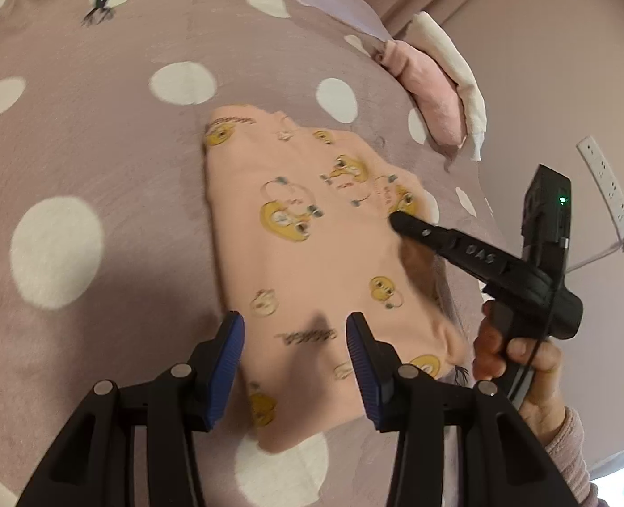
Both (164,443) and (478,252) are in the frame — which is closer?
(164,443)

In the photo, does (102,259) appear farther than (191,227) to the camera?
No

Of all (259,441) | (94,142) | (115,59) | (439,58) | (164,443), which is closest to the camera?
(164,443)

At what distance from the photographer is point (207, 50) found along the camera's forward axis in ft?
0.709

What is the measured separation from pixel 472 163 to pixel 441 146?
0.629 ft

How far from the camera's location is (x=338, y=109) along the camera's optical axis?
31.9cm

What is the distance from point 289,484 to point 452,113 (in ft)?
1.736

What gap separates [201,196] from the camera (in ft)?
0.589

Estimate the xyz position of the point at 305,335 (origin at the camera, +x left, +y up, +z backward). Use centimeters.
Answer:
(0.3, -4.4, -14.5)

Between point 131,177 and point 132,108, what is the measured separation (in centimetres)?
7.4

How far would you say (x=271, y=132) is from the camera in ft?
0.651

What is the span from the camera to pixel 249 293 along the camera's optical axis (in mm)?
144

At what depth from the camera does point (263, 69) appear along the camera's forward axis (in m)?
0.257

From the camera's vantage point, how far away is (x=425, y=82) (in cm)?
35.6

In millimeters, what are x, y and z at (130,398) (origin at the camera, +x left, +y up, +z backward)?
(54, -45, -61)

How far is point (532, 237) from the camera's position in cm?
14.5

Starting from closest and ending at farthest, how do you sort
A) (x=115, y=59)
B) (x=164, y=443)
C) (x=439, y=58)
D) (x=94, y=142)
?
(x=164, y=443), (x=94, y=142), (x=115, y=59), (x=439, y=58)

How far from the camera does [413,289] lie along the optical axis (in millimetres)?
204

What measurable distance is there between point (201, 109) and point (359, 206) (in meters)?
0.164

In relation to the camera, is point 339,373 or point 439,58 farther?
point 439,58

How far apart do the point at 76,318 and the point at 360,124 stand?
36.8 cm

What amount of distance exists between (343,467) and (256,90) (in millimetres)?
348

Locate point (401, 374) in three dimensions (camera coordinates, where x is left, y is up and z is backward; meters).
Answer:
(-0.028, -0.037, -0.076)
